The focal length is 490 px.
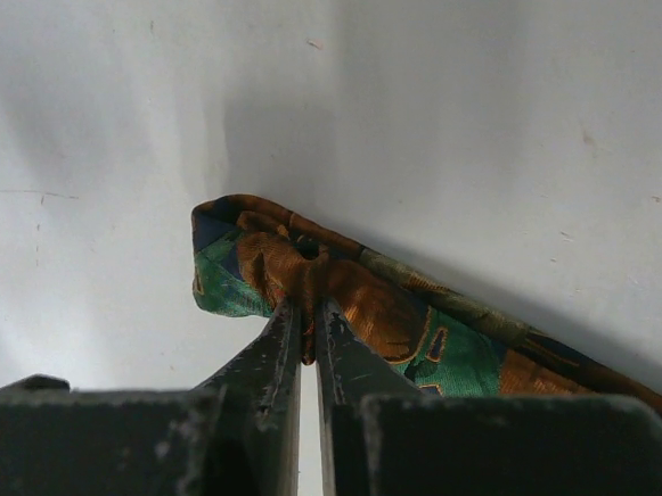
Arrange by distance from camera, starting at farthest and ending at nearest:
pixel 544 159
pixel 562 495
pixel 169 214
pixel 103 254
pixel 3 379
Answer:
pixel 3 379
pixel 103 254
pixel 169 214
pixel 544 159
pixel 562 495

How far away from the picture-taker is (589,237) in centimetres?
12.0

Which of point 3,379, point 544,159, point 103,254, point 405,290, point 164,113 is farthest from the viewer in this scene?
point 3,379

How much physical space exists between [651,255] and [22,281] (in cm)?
29.1

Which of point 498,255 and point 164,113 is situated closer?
point 498,255

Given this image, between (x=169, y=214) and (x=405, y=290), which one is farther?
(x=169, y=214)

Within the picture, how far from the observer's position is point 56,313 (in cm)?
26.4

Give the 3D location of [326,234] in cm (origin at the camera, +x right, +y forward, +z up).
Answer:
(-0.2, 15.3, 0.4)

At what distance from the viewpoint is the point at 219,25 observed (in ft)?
0.465

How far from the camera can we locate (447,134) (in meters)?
0.126

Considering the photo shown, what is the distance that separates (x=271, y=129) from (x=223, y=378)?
8.6 centimetres

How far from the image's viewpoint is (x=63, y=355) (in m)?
0.282

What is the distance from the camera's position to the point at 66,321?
0.860 feet

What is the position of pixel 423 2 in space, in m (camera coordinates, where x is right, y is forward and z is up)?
(0.021, 0.115, 0.057)

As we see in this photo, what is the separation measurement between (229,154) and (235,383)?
9.7cm

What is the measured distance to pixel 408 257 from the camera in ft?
0.479

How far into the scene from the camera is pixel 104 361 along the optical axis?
262 millimetres

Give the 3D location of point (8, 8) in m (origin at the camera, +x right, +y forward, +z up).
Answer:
(-0.123, 0.179, 0.091)

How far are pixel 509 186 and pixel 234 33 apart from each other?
8.8 cm

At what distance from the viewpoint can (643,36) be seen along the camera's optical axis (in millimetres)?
99

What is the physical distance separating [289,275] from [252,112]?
52mm

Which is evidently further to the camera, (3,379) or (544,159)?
(3,379)

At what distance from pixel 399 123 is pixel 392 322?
54 mm
